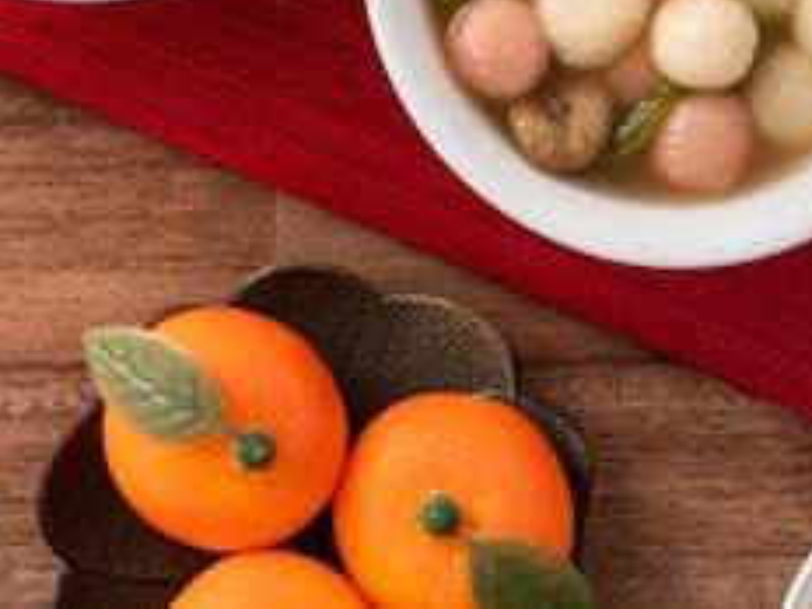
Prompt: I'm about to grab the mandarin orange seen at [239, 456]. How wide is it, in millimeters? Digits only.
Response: 47

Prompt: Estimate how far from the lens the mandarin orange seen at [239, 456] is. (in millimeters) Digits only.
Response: 736

